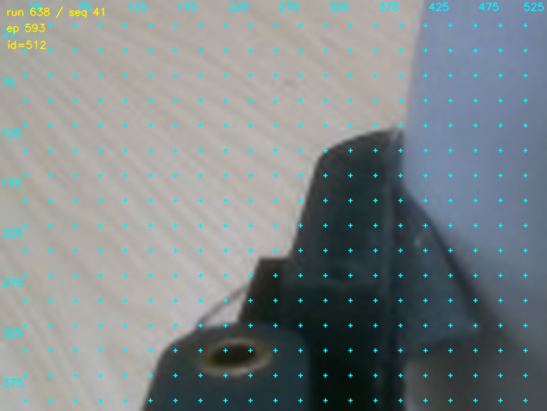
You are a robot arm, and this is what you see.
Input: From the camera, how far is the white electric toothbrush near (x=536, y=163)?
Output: The depth is 3.1 inches.
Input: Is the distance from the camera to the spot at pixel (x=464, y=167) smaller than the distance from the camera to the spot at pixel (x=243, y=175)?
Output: Yep.
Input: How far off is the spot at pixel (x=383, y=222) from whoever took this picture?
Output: Close to 3.3 inches.
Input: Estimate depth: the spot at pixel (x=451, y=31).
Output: Its depth is about 3.1 inches.
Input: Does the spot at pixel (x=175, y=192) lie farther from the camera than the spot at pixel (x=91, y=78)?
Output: Nope.
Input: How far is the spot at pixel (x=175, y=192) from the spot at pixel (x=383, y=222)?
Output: 14.2 inches
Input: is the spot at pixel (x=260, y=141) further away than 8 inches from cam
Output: Yep.
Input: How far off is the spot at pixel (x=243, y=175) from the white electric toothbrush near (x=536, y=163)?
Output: I get 14.4 inches.
